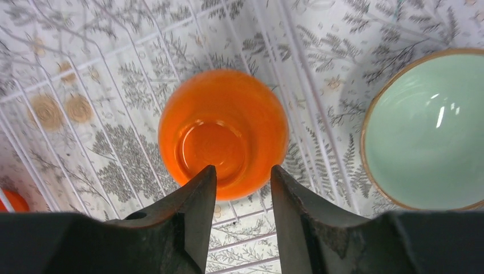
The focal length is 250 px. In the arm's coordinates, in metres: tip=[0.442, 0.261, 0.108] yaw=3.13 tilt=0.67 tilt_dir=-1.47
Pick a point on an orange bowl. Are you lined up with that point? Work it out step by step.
Orange bowl: pixel (222, 129)
Spot straight below the gripper: (246, 159)
Error right in the picture ~ -0.015 m
Error up in the picture ~ 0.021 m
Picture right, in the arm's axes = (cos(yaw), sin(yaw)) = (cos(3.13), sin(3.13)) = (-1.000, 0.012)
Picture up, in the arm's axes = (-sin(yaw), cos(yaw)) = (-0.012, -1.000)
Move = error right * picture right + error up * picture up = -0.015 * (-1.000, 0.012) + 0.021 * (-0.012, -1.000) = (0.015, -0.021) m
New position = tip + move = (0.442, 0.261) + (0.015, -0.021) = (0.457, 0.240) m
Distance to move = sqrt(0.015**2 + (-0.021)**2) = 0.026 m
Lined up (within 0.02 m)? 0.026 >= 0.02, so no
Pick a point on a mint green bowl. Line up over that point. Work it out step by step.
Mint green bowl: pixel (422, 132)
Spot straight below the gripper: (246, 159)
Error right in the picture ~ 0.153 m
Error up in the picture ~ 0.008 m
Picture right, in the arm's axes = (cos(yaw), sin(yaw)) = (cos(3.13), sin(3.13)) = (-1.000, 0.012)
Picture up, in the arm's axes = (-sin(yaw), cos(yaw)) = (-0.012, -1.000)
Move = error right * picture right + error up * picture up = 0.153 * (-1.000, 0.012) + 0.008 * (-0.012, -1.000) = (-0.153, -0.006) m
New position = tip + move = (0.442, 0.261) + (-0.153, -0.006) = (0.289, 0.255) m
Distance to move = sqrt((-0.153)**2 + (-0.006)**2) = 0.153 m
Lined up before moving (within 0.02 m)? 0.153 >= 0.02, so no
